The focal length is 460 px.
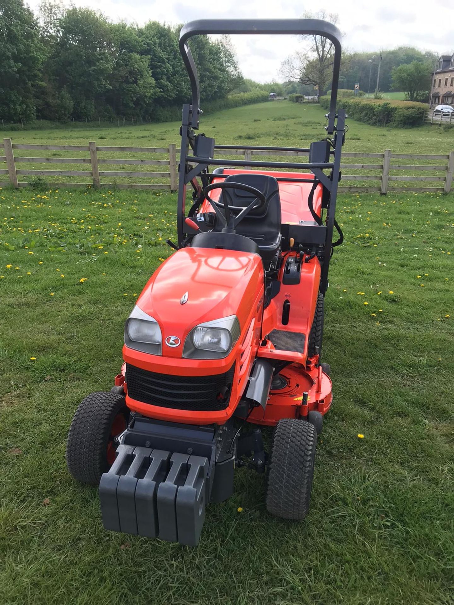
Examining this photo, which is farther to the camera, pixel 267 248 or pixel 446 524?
pixel 267 248

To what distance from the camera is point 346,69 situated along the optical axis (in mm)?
54844

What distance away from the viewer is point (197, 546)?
2.43 m

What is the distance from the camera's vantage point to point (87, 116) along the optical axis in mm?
39531

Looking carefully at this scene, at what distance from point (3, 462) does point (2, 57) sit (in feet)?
128

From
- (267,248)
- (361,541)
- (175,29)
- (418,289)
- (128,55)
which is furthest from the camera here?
(175,29)

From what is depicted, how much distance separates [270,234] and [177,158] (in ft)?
25.9

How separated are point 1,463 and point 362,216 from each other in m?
7.80

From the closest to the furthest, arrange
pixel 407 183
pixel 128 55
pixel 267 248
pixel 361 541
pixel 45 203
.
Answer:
pixel 361 541 → pixel 267 248 → pixel 45 203 → pixel 407 183 → pixel 128 55

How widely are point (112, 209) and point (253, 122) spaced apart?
1122 inches

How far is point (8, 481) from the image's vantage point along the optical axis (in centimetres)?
283

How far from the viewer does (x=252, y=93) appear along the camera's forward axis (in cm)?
5825

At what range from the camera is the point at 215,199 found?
15.3 ft

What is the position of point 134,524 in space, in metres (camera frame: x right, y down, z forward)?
(-0.42, 1.01, 2.11)

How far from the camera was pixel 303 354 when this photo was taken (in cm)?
313

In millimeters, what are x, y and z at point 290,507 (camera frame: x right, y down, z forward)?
(338, 1095, 2473)

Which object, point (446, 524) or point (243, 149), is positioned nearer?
point (446, 524)

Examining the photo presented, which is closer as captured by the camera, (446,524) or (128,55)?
(446,524)

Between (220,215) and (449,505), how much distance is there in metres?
2.26

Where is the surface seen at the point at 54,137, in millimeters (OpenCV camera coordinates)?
(-9639, -9182, 25812)

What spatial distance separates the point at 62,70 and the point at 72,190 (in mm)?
36782

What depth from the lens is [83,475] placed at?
2691mm

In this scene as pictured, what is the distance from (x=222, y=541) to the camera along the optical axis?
250cm
